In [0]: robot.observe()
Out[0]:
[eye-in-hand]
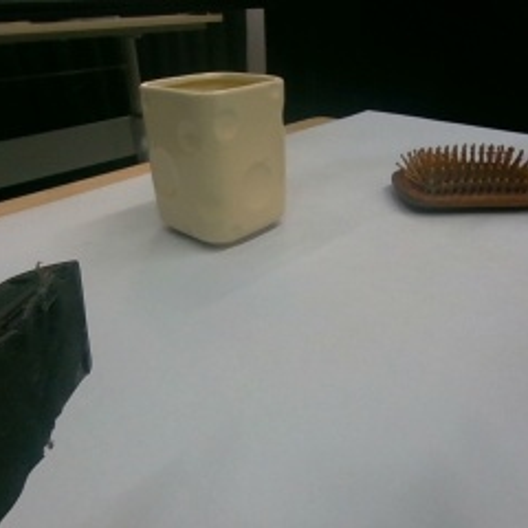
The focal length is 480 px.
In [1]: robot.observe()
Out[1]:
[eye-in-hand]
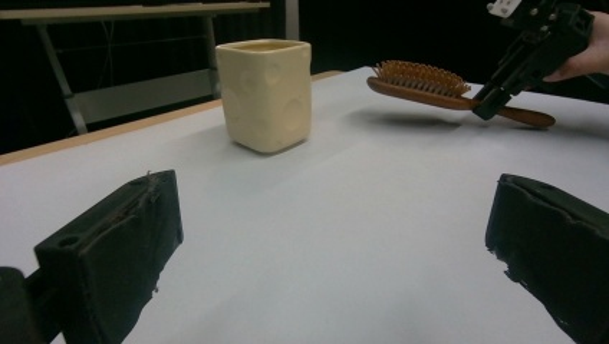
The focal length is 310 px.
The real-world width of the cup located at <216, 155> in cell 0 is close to 3.9 inches.
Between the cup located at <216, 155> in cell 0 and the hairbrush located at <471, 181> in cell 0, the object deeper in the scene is the hairbrush.
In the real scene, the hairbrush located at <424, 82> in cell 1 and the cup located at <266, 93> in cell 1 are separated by 8.2 inches, point to point.
